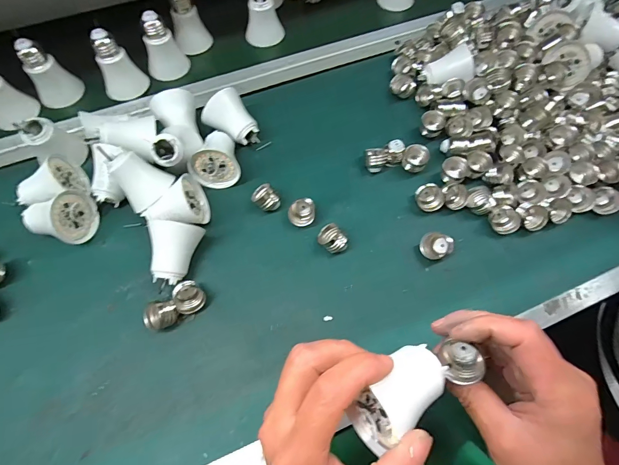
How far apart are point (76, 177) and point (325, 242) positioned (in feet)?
0.919

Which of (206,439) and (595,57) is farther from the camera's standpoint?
(595,57)

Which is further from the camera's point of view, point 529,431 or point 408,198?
point 408,198

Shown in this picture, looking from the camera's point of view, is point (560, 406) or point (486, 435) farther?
point (486, 435)

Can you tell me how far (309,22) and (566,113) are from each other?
0.390 m

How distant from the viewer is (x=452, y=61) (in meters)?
0.414

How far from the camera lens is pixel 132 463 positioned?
282mm

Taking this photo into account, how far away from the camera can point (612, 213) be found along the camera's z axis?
36.1cm

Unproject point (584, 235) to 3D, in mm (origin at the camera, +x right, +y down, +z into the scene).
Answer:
(290, 4, 362)

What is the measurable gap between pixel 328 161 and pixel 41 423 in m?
0.373

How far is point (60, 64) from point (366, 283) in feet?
1.471

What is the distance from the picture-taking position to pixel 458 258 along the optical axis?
35.9 cm

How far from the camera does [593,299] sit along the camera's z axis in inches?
13.26

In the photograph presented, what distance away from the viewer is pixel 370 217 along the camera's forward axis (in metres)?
0.376

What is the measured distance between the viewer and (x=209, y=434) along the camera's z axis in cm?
28.9

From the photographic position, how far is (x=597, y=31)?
0.403m

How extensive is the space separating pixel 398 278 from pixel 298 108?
0.249 meters

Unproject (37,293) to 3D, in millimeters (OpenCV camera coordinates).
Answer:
(-266, 59, 336)

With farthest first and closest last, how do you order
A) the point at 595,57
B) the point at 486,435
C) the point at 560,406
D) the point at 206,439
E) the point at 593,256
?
the point at 595,57 > the point at 593,256 > the point at 206,439 > the point at 486,435 > the point at 560,406

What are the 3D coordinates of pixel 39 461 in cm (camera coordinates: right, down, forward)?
(-21.9, 18.5, 27.9)

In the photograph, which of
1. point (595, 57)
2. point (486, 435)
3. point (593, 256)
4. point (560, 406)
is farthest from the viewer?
point (595, 57)

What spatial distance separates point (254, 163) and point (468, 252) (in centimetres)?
25.6

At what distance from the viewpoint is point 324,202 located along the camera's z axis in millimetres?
387
